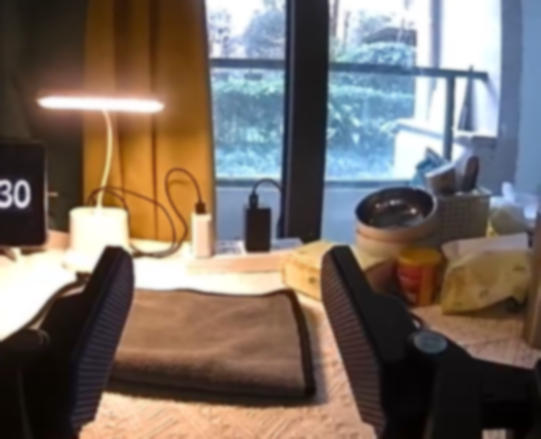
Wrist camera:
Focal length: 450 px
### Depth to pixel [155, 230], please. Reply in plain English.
It's about 29.1 inches away.

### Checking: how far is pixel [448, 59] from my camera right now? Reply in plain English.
87.2 inches or so.

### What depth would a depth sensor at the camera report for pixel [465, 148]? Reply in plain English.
91.5 inches, roughly.

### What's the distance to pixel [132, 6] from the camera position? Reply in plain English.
Estimated at 23.6 inches.

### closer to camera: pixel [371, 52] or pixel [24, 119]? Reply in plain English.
pixel [24, 119]

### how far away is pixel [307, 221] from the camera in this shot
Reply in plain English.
Depth: 33.5 inches.

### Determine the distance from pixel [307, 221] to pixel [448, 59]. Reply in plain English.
Close to 72.8 inches.

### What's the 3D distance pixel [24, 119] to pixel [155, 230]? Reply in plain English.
Roughly 11.5 inches in a straight line.

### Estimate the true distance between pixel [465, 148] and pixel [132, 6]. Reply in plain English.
approx 85.1 inches

